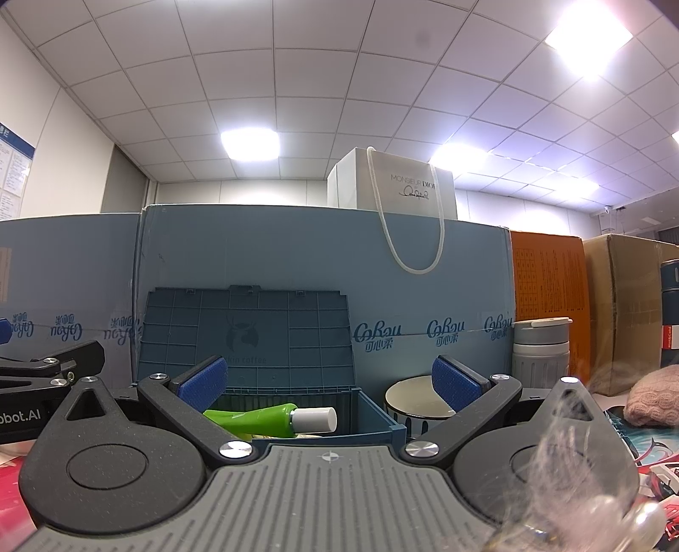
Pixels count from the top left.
(1) Estimate the camera's range to pixel 537,211. Reply in plain English.
Solution: The depth is 173.3 in.
(2) Where in the image do you see the grey lidded cup, and how far from the camera (in inches)?
Solution: 541,352, 12.3 in
(3) For this image, determine the depth of the orange box at 547,288. Reply in plain English.
Solution: Around 16.9 in.
(4) What depth would a depth sensor at the camera report for the white paper bag? Reply in plain English.
Solution: Roughly 15.2 in.
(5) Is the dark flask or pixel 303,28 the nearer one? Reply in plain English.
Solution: I can't find the dark flask in this picture.
